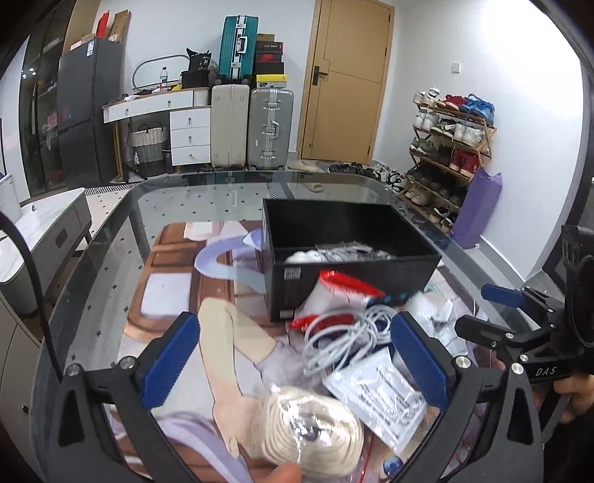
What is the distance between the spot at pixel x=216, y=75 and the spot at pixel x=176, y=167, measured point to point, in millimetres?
My estimate is 851 mm.
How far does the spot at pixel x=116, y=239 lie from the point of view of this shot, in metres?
That's 0.318 m.
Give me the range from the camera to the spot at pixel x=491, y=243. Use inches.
It's roughly 46.3 in from the lens.
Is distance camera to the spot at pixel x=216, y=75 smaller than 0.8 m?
Nope
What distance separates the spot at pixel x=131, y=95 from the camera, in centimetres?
Roughly 119.7 cm.
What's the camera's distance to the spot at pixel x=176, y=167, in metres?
It's roughly 1.681 m from the lens.
